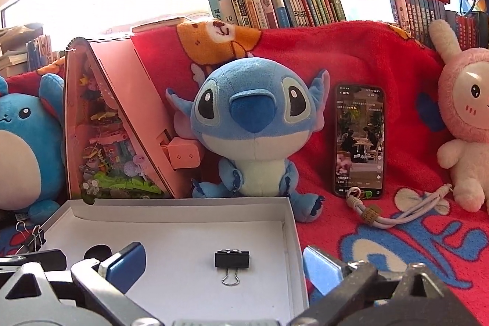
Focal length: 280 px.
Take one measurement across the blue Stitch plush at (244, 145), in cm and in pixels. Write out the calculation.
True size ≈ 16.2 cm
Edge pixels: (242, 196), (249, 57)
Apparent size = √((249 − 242)² + (196 − 57)²) = 139 px
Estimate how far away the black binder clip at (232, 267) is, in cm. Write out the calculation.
True size ≈ 3.2 cm
Edge pixels: (216, 267), (248, 267)
Apparent size = 248 − 216 = 32 px
Distance = focal length × true size ÷ apparent size = 280 × 3.2 ÷ 32 = 28.0 cm
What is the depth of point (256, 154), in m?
0.303
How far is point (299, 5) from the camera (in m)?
0.384
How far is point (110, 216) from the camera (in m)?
0.344
